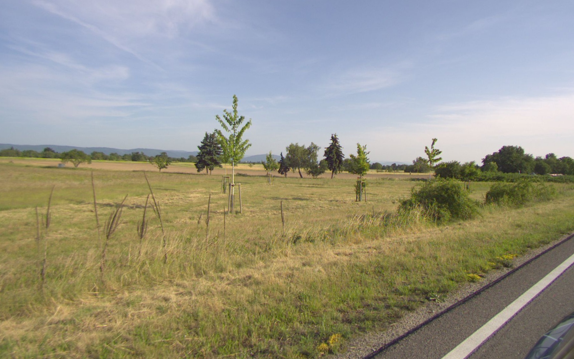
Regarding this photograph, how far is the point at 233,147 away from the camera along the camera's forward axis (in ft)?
51.7

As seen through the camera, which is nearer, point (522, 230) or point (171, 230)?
point (522, 230)

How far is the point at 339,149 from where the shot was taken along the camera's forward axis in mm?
70919

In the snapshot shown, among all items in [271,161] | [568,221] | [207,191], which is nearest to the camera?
[568,221]

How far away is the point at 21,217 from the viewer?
13011 millimetres

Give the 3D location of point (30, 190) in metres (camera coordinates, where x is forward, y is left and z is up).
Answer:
(22.15, 17.06, -0.70)

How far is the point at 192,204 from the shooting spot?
19524mm

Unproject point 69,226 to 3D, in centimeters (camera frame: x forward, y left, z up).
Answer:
(1183, 773, -159)

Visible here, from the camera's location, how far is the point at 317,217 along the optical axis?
51.1 ft

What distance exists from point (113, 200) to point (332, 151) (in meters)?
54.3

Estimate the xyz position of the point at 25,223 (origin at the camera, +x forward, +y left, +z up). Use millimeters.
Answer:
(11969, 9380, -1526)

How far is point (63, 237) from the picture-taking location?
34.0 feet

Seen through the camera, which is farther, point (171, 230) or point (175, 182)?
point (175, 182)

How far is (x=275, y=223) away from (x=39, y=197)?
15946 millimetres

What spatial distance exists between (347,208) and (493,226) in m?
9.89

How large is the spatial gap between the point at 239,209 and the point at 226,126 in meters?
4.06

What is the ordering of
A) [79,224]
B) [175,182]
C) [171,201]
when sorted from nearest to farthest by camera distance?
[79,224], [171,201], [175,182]

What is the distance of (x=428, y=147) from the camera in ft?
99.8

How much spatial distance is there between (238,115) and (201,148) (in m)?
63.1

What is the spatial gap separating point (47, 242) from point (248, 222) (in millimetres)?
6646

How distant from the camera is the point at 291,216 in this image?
15.8 m

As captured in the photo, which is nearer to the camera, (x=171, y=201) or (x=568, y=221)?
(x=568, y=221)

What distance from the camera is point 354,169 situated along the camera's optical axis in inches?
934
